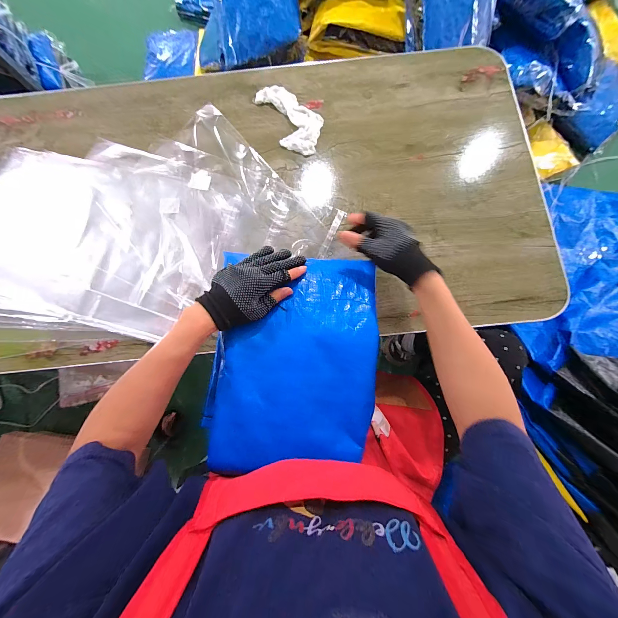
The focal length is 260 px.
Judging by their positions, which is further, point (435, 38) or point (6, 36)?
point (6, 36)

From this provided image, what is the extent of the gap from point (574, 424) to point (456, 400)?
434mm

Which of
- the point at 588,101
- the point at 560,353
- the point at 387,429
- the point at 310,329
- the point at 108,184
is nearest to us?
the point at 310,329

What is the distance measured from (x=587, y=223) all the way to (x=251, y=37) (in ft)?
3.981

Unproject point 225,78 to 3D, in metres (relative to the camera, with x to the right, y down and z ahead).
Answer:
(-0.177, -0.488, 0.554)

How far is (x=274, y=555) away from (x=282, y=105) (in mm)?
697

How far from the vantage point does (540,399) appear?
0.585 meters

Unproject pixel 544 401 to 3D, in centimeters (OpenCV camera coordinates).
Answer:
(52.3, 20.5, 58.2)

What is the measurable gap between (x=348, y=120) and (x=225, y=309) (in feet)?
1.539

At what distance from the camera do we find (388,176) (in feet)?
1.693

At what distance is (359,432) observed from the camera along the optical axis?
0.369 meters

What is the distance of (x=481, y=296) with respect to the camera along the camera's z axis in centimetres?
46.9

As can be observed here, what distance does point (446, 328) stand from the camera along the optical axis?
336 millimetres

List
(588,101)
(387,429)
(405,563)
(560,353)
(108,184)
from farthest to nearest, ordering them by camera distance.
(588,101) → (560,353) → (108,184) → (387,429) → (405,563)

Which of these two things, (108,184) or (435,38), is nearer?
(108,184)

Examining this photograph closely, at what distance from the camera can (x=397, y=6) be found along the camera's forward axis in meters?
0.708

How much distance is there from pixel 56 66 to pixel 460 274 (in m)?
1.602

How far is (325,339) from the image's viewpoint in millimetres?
378

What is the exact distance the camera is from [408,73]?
56.5 cm

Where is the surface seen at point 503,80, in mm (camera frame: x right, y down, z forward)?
(409, -482, 552)

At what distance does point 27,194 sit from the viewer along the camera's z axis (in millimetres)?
522

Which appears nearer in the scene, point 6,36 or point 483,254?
point 483,254

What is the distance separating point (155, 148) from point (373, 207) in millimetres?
459
